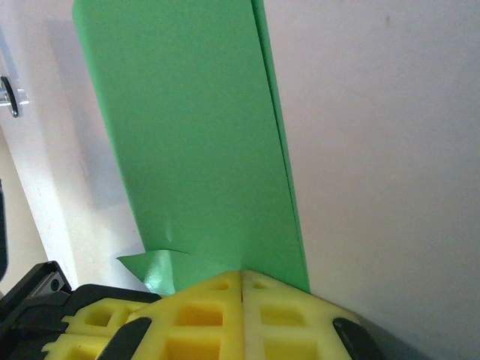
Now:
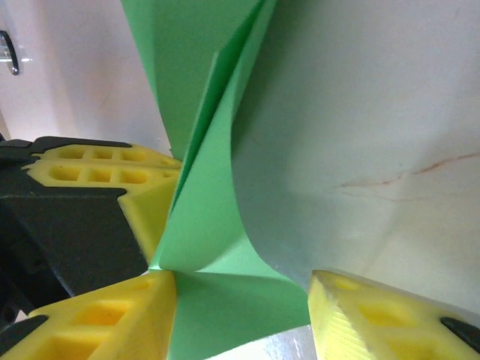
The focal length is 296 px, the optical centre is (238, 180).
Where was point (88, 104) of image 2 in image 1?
[76, 170]
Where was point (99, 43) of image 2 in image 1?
[81, 127]
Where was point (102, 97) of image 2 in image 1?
[86, 170]
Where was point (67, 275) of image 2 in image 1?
out of view
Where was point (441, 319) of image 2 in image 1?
on the gripper
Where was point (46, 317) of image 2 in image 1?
on the gripper
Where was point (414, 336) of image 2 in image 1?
on the gripper
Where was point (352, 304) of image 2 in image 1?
on the gripper
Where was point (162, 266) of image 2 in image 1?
on the gripper
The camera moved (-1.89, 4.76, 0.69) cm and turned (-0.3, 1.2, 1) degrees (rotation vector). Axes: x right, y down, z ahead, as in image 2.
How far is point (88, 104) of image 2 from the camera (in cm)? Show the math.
Same point in image 1: (76, 170)
Lens distortion: small
Without the rotation = (76, 170) rotated by (0.3, -1.2, -1) degrees = (68, 171)
Parallax in y = 171 − 104 = 67 px
Pixels from centre = 171 − 180 = -9 px
Depth = (focal length × move down − pixels from centre × move ahead) / parallax = (296 × 4.76 − (-9) × 0.69) / 67 = (1408.96 − (-6.21)) / 67 = 1415.17 / 67 = 21.1 cm
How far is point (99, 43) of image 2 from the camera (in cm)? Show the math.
Same point in image 1: (81, 127)
Lens distortion: small
Without the rotation = (81, 127) rotated by (0.3, -1.2, -1) degrees = (72, 128)
Parallax in y = 128 − 43 = 85 px
Pixels from centre = 128 − 180 = -52 px
Depth = (focal length × move down − pixels from centre × move ahead) / parallax = (296 × 4.76 − (-52) × 0.69) / 85 = (1408.96 − (-35.88)) / 85 = 1444.84 / 85 = 17.0 cm
